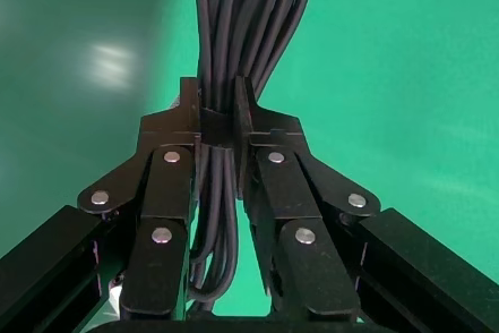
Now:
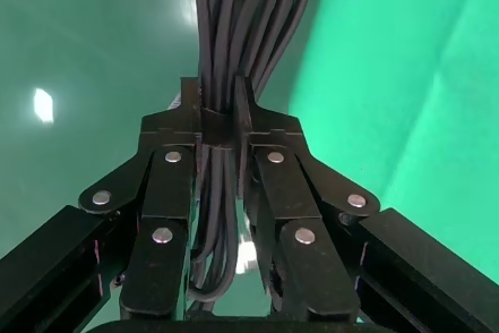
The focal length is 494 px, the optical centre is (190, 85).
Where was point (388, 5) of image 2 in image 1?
hidden
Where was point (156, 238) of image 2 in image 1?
on the gripper
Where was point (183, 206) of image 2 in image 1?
on the gripper
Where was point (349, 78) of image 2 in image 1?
hidden
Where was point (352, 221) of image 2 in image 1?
on the gripper
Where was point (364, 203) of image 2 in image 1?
on the gripper
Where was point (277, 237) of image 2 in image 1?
on the gripper
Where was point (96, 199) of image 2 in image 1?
on the gripper
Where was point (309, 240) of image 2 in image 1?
on the gripper
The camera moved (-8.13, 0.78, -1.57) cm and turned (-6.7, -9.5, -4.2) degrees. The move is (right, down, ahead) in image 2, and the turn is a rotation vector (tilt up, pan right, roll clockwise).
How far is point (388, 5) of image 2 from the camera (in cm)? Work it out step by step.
Same point in image 1: hidden, so can't triangulate
Estimated depth ≈ 42.0 cm
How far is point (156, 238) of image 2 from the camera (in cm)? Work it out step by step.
Same point in image 1: it moves with the camera, so can't triangulate
Estimated depth ≈ 9.4 cm
